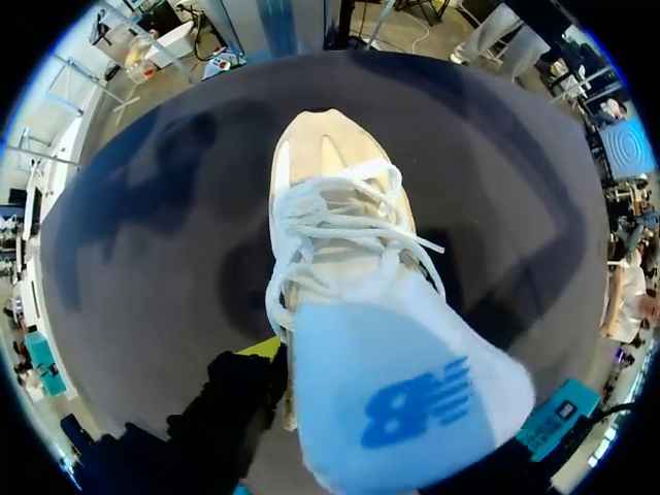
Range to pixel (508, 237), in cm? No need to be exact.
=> 19 centimetres.
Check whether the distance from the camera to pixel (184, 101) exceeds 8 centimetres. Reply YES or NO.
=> YES.
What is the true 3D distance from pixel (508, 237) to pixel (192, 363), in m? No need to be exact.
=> 0.39 metres.
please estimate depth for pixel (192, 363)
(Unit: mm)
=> 187 millimetres.
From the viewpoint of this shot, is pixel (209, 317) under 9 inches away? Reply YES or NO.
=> YES.
